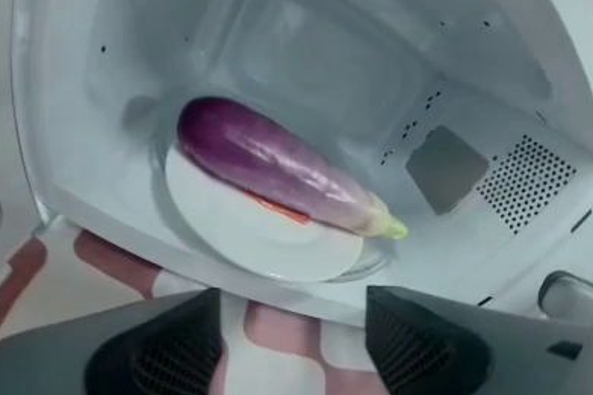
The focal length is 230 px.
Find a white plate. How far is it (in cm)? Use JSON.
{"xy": [263, 241], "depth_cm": 13.7}
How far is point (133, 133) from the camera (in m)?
0.150
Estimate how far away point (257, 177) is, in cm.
13.4
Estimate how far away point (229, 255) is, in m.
0.118
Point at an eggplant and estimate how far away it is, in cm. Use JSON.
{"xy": [242, 147], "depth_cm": 12.6}
